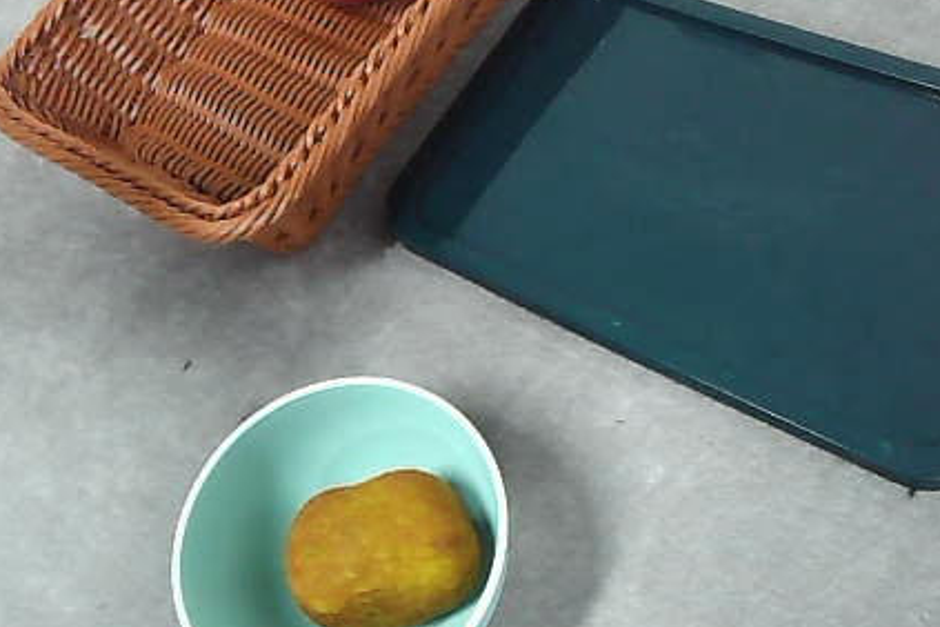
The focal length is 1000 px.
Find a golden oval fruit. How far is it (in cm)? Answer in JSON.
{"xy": [387, 554], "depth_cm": 34.1}
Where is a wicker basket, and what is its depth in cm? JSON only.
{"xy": [238, 92], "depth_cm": 49.9}
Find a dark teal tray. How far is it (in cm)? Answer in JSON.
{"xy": [770, 214], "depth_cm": 39.7}
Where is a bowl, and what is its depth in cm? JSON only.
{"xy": [218, 619], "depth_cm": 36.7}
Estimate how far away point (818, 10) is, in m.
0.434
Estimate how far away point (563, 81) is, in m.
0.453
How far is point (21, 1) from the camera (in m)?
0.594
